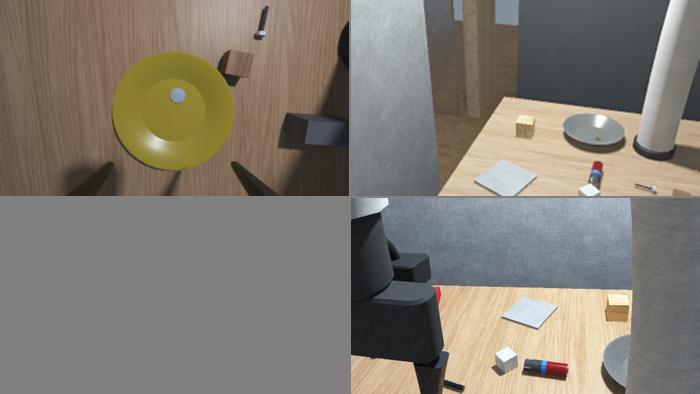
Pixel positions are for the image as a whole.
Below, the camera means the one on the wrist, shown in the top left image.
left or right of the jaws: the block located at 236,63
It's right for the block located at 236,63.

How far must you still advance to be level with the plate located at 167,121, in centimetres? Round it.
About 12 centimetres along the axis.

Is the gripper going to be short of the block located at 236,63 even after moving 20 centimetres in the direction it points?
no

